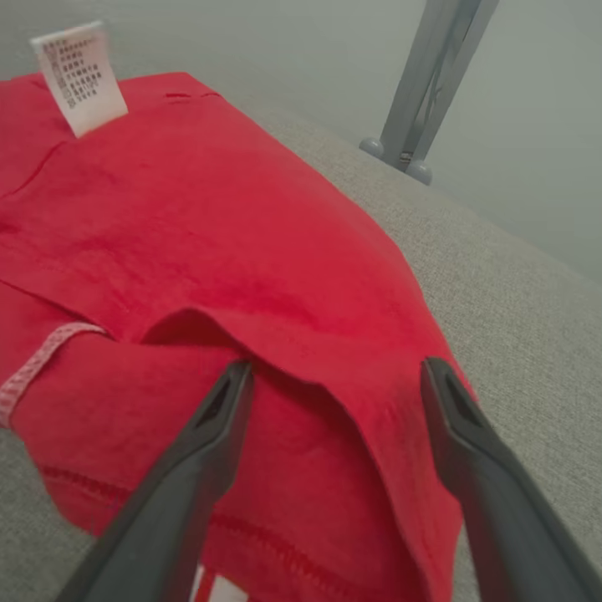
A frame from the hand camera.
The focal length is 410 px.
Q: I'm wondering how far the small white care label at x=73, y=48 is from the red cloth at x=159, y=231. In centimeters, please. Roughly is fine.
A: It comes to 7cm.
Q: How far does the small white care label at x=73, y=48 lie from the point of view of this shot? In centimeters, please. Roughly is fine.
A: The depth is 14cm.
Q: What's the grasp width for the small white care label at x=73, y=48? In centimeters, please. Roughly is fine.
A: About 2cm.
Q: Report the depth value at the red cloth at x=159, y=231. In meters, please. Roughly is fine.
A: Estimated at 0.14m.
